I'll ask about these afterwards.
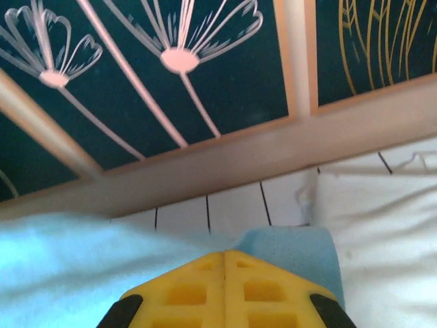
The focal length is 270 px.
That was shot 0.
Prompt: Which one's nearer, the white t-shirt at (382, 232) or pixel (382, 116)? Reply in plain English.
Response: Between pixel (382, 116) and the white t-shirt at (382, 232), the nearer to the camera turns out to be the white t-shirt at (382, 232).

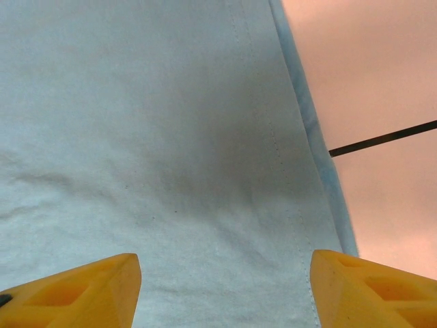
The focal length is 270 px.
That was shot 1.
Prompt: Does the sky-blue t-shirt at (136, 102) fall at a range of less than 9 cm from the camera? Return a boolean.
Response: false

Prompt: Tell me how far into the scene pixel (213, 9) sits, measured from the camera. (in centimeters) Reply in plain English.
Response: The range from the camera to pixel (213, 9) is 15.5 cm.

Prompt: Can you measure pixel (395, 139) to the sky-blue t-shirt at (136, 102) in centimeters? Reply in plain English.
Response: The estimated distance from the sky-blue t-shirt at (136, 102) to pixel (395, 139) is 14.4 cm.

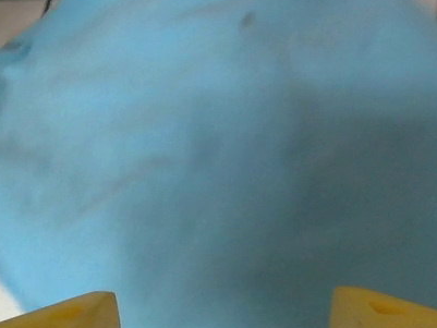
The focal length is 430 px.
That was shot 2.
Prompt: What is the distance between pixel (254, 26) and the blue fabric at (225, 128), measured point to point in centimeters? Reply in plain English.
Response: The Euclidean distance from pixel (254, 26) to the blue fabric at (225, 128) measures 4.1 cm.

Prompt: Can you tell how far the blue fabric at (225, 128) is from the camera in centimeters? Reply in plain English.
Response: The distance from the camera to the blue fabric at (225, 128) is 15.5 cm.

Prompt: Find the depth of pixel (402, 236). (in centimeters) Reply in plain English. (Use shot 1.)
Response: The estimated depth of pixel (402, 236) from the camera is 13.5 cm.

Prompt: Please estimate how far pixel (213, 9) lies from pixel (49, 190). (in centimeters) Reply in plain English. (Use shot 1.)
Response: As the crow flies, pixel (213, 9) to pixel (49, 190) is 15.1 cm.

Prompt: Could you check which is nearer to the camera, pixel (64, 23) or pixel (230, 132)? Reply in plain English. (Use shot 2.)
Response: Pixel (64, 23) and pixel (230, 132) differ in depth, and the closer of them is pixel (230, 132).

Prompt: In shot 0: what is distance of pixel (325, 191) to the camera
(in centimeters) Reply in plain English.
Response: The range from the camera to pixel (325, 191) is 37.0 cm.

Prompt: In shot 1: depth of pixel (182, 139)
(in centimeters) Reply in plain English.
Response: The depth of pixel (182, 139) is 15.7 cm.

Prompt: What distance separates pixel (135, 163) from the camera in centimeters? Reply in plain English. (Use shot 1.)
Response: The distance between the lens and pixel (135, 163) is 16.2 cm.

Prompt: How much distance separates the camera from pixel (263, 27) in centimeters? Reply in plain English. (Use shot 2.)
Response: The camera sees pixel (263, 27) at a depth of 16.0 cm.

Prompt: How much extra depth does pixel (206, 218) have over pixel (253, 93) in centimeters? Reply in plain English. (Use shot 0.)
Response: The front-to-back separation from pixel (253, 93) back to pixel (206, 218) is 10.3 cm.

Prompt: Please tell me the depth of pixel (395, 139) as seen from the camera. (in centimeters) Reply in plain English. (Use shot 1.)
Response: The camera depth at pixel (395, 139) is 13.7 cm.

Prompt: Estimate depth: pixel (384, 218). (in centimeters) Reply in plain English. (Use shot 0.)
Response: Looking through the camera, pixel (384, 218) is about 31.7 cm away.

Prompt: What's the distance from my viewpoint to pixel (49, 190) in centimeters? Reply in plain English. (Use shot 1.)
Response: Pixel (49, 190) sits 17.2 cm from the camera.

